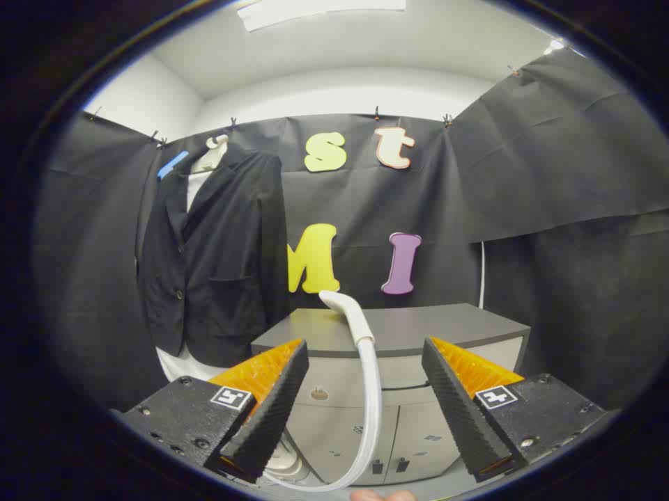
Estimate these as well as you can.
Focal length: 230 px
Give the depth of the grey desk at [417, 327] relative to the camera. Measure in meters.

Somewhere near 0.409 meters.

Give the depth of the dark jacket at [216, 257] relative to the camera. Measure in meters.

Somewhere near 0.472 meters.

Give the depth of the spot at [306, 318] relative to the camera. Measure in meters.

Somewhere near 0.522 meters.

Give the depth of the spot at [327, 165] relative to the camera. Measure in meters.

Somewhere near 0.981 meters.

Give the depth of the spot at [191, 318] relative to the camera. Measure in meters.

Somewhere near 0.433 meters.

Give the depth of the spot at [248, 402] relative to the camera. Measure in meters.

Somewhere near 0.062 meters.

